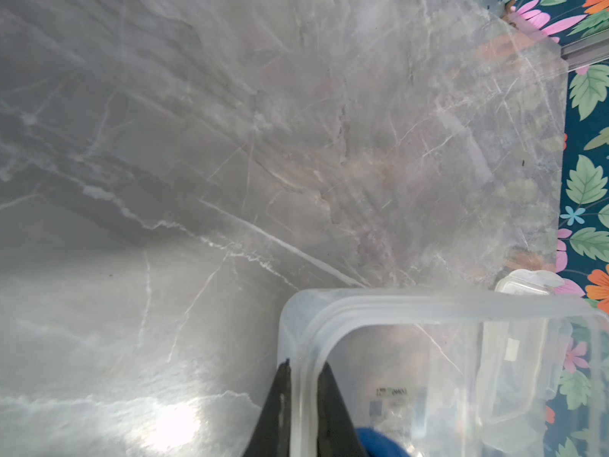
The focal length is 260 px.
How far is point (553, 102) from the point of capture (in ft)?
1.231

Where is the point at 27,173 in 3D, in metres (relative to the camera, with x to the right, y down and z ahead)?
(-0.110, -0.021, 0.104)

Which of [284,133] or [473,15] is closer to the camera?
[284,133]

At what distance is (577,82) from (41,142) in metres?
0.681

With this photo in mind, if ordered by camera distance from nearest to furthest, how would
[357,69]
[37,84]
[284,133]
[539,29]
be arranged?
[37,84] < [284,133] < [357,69] < [539,29]

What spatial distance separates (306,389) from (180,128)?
0.125 metres

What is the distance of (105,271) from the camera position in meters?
0.118

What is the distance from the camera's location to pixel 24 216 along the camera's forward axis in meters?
0.104

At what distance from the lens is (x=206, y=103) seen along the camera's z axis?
0.441 ft

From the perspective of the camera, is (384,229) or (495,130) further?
(495,130)

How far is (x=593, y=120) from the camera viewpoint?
16.39 inches

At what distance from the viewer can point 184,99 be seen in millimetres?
129

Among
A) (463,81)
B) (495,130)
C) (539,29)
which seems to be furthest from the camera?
(539,29)

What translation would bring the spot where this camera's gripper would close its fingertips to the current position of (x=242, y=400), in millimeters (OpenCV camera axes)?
(-39, 47, 60)

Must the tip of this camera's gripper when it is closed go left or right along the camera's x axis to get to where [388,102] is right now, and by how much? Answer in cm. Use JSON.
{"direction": "right", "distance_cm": 6.4}

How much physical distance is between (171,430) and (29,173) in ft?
0.431

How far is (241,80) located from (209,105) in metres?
0.023

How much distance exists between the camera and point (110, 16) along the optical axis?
0.372 ft

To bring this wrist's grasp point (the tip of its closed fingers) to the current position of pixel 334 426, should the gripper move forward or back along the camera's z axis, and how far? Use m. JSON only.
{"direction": "back", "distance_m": 0.031}

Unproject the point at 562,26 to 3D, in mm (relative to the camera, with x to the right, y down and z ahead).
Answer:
(366, -268, 357)

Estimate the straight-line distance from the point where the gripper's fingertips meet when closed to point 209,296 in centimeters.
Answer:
7.3

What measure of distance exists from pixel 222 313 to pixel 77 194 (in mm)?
85

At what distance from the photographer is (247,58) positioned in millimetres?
144

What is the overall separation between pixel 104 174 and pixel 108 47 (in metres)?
0.052

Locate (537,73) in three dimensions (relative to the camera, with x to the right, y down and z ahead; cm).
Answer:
(31.5, -19.5, 34.0)

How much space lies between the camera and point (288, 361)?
95 mm

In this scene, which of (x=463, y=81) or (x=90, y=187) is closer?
(x=90, y=187)
